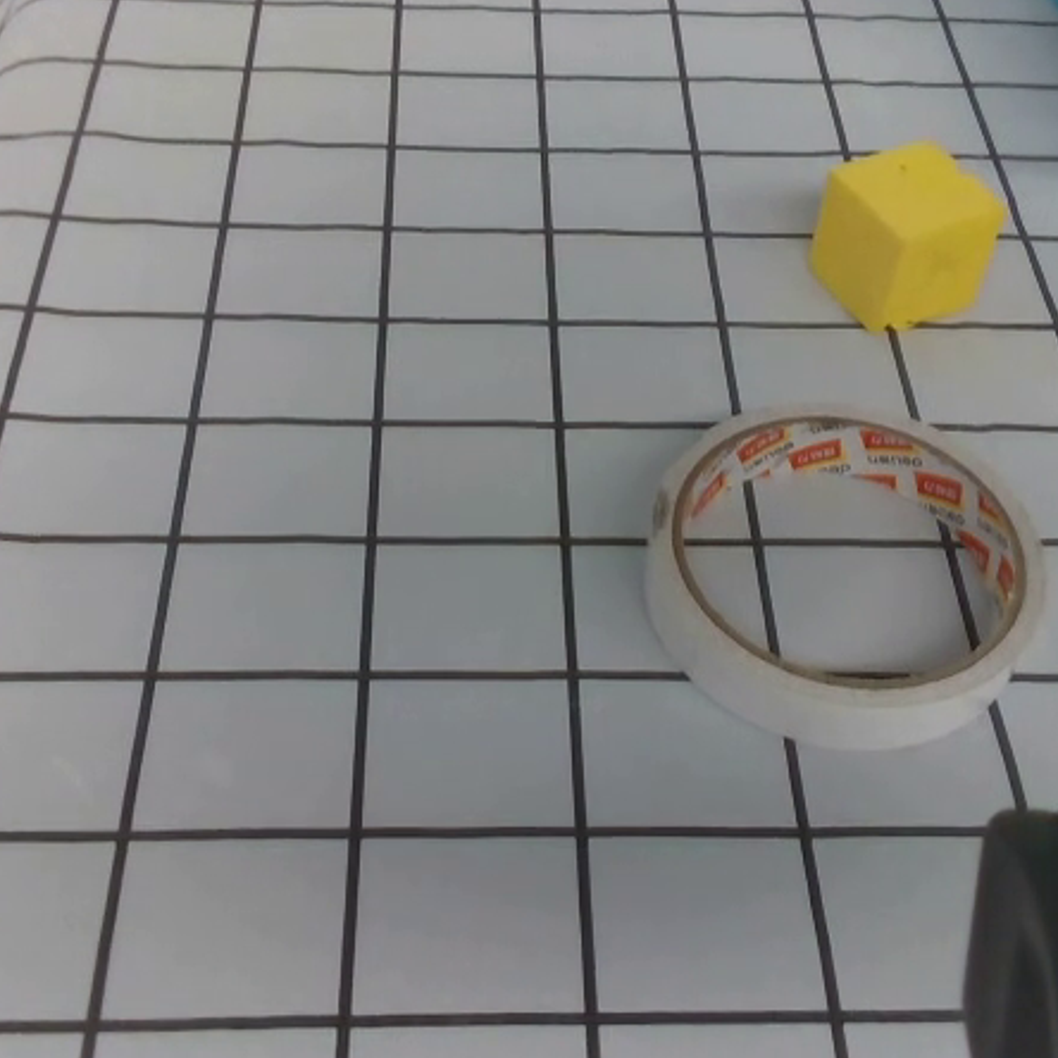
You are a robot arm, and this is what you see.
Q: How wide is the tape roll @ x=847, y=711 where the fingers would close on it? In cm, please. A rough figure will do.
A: Around 9 centimeters
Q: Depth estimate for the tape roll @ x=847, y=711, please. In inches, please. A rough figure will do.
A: Around 13 inches
